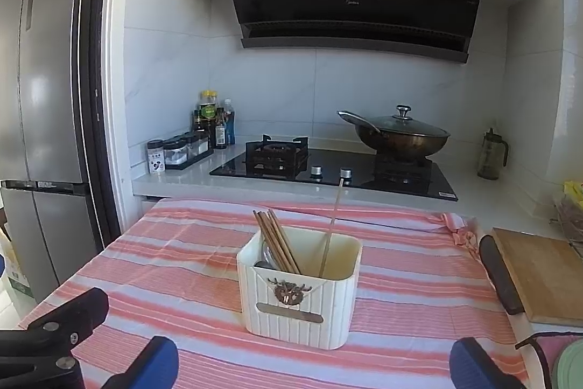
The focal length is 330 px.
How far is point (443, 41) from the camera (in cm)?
99.2
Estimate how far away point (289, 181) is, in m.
0.947
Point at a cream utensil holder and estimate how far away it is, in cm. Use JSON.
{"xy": [307, 311], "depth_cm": 43.7}
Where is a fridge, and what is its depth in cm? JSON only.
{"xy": [44, 150], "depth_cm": 90.9}
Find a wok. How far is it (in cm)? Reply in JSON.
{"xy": [397, 136], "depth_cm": 90.8}
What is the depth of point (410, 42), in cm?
103.1
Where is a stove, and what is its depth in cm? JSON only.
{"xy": [283, 160], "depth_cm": 109.6}
